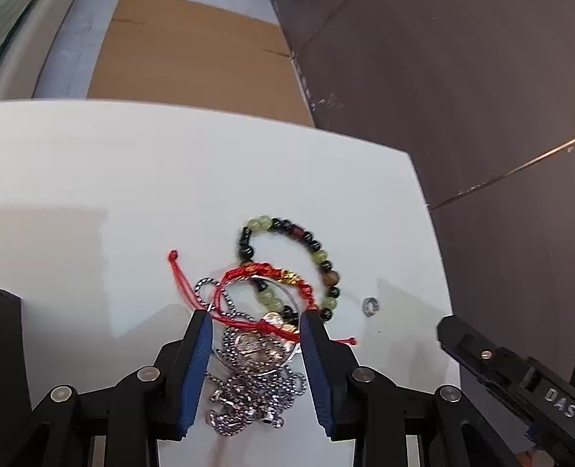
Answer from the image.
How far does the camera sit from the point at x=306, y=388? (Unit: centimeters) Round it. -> About 16 cm.
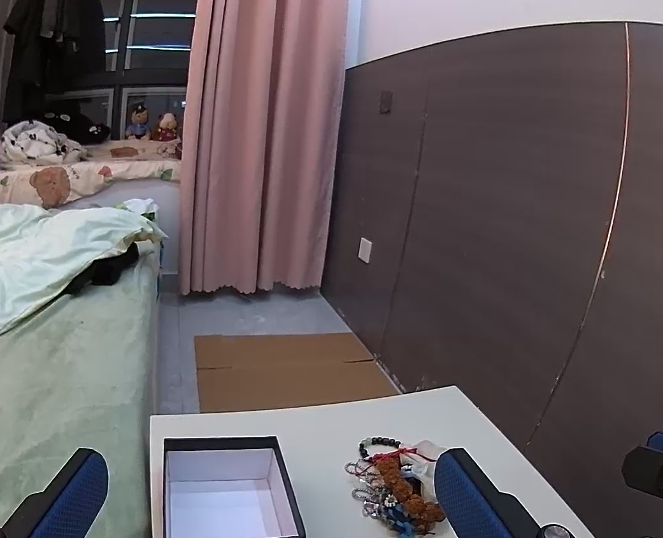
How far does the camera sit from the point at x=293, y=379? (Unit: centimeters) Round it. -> About 131 cm.
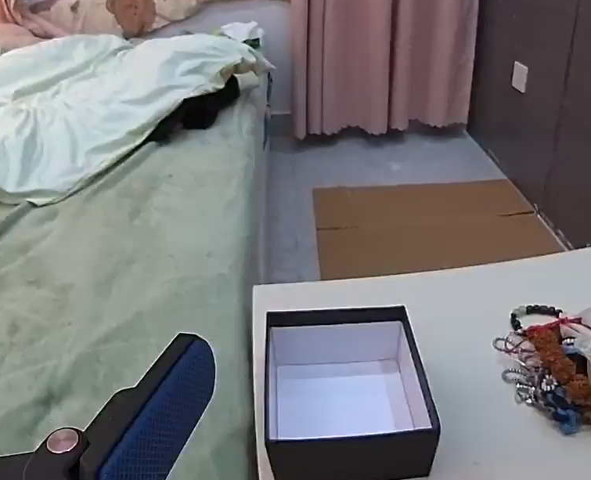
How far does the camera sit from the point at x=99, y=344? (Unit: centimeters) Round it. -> About 42 cm.
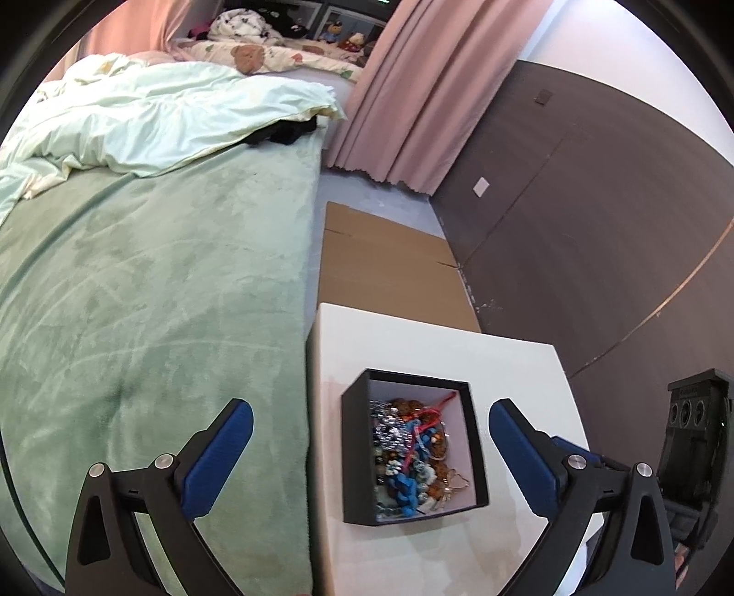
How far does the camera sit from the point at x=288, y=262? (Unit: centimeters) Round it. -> About 34 cm.
